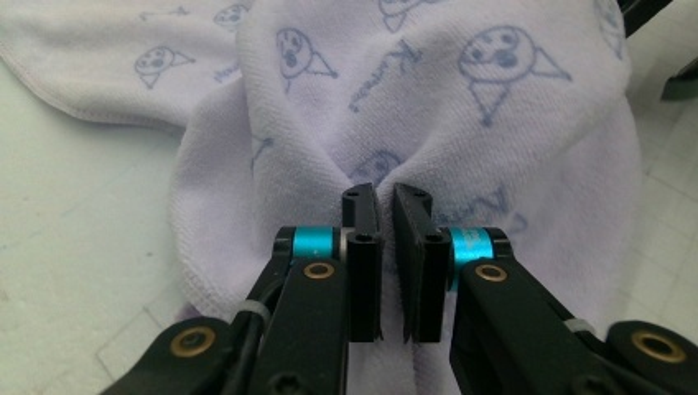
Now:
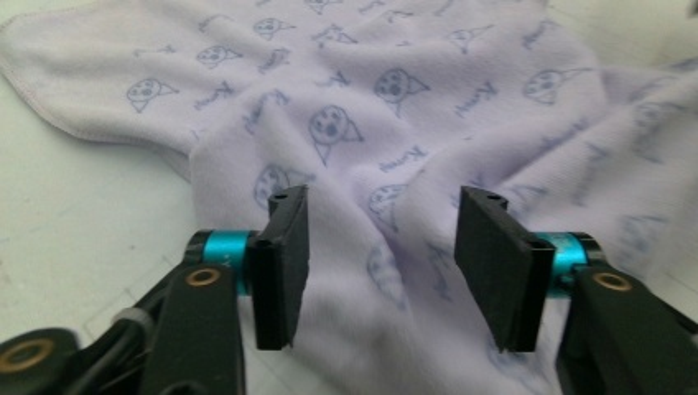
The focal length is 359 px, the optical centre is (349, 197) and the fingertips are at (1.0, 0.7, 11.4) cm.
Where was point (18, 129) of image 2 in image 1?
[12, 111]
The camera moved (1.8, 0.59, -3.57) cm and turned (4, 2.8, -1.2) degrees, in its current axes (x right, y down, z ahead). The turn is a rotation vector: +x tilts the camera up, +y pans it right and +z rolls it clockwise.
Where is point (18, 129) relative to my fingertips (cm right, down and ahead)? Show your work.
In image 1: (12, 111)
Lens distortion: small
Without the rotation = (12, 111) rotated by (-4, -2.8, 1.2) degrees = (-15, 126)
Shift in x = -15 - 18 = -33 px
Pixels from centre = -15 - 349 = -364 px
Depth = (focal length * move right - pixels from centre * move ahead) / shift = (359 * 1.8 - (-364) * (-3.57)) / (-33) = (646.2 - 1299.48) / (-33) = -653.28 / (-33) = 19.8 cm
Right of the camera: about -18.4 cm
Down from the camera: about -3.8 cm
Offset = (right, down, depth) - fingertips = (-18.4, -3.8, 19.8) - (1.0, 0.7, 11.4) = (-19.4, -4.5, 8.4) cm
If I closed now, would that point be between the fingertips? no
